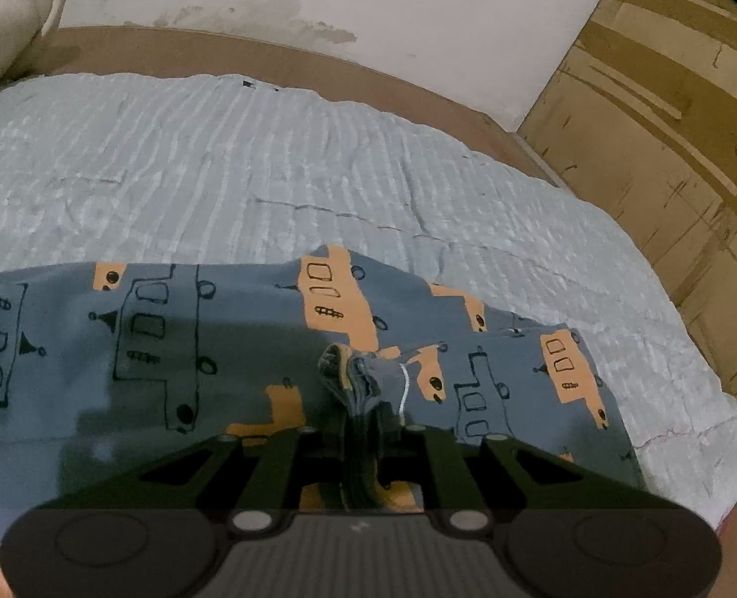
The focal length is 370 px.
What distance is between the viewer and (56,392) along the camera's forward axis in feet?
0.359

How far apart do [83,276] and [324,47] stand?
125.6 centimetres

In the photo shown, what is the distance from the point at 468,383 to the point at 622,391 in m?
0.203

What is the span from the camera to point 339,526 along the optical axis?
0.057 m

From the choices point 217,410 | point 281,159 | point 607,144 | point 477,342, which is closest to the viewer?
point 217,410

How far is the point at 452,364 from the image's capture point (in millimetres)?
213

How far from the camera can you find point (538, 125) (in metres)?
1.237

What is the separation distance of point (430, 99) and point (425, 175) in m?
0.827

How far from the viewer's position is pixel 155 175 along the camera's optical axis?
250mm

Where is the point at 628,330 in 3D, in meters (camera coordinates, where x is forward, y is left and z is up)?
(0.392, -0.337, -0.035)

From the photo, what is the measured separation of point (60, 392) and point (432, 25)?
4.612 ft

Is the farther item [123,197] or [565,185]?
[565,185]

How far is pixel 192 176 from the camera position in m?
0.265

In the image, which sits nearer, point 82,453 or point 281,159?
point 82,453

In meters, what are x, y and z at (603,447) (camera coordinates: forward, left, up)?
(0.211, -0.171, -0.103)

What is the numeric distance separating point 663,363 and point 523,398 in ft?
1.129

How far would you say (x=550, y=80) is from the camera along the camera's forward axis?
1172 mm

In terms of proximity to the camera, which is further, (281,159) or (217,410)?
(281,159)

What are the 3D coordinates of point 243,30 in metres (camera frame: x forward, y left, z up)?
(0.955, 0.412, 0.920)

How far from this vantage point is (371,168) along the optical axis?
0.377 meters

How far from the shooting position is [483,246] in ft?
1.152

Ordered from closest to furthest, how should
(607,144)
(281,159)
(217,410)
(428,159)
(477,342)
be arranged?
(217,410), (477,342), (281,159), (428,159), (607,144)

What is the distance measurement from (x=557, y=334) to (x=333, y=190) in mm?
226
